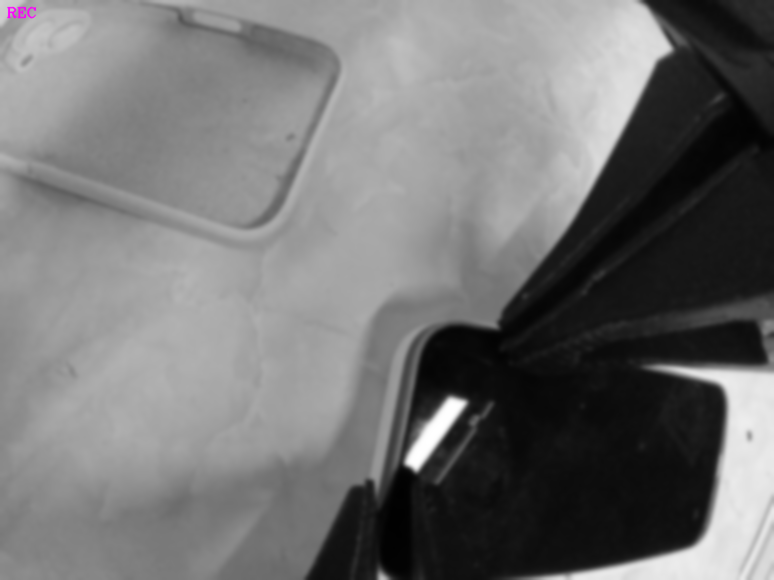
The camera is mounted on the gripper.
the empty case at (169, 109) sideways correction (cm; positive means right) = -6.6
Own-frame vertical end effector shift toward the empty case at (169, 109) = up
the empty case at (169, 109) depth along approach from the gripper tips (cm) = 5.9
